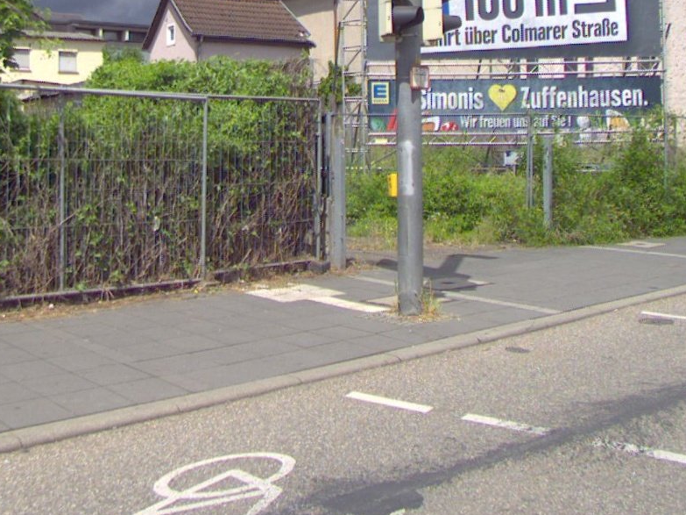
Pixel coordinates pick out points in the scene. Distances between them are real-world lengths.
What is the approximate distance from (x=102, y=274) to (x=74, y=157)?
1133mm

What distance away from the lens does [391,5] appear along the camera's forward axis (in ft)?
24.2

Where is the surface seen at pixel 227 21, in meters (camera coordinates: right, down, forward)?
(-3.85, -7.60, 28.58)

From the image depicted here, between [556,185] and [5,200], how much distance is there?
933 centimetres

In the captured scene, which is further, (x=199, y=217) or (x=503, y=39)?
(x=503, y=39)

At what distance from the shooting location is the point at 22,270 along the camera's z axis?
294 inches

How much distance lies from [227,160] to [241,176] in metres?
0.25

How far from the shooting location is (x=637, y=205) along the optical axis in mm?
15557

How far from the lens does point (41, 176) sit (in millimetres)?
7670

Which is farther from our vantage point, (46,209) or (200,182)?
(200,182)

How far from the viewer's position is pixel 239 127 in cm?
973

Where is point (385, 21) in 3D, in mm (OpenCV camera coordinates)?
(357, -1934, 7455)

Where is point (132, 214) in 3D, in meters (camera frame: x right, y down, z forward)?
(-2.04, -0.38, 8.24)

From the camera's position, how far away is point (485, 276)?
1029cm

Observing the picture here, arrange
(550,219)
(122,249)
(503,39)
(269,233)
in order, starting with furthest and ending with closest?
(503,39) → (550,219) → (269,233) → (122,249)

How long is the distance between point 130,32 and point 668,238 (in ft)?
195

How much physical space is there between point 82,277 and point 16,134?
1.48 meters

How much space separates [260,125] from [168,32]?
20826 mm

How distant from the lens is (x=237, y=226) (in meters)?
9.34

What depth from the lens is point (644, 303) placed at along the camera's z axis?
9218 mm

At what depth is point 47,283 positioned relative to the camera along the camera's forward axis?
762 cm

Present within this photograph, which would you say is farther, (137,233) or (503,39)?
(503,39)

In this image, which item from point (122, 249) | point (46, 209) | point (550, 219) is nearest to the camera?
point (46, 209)
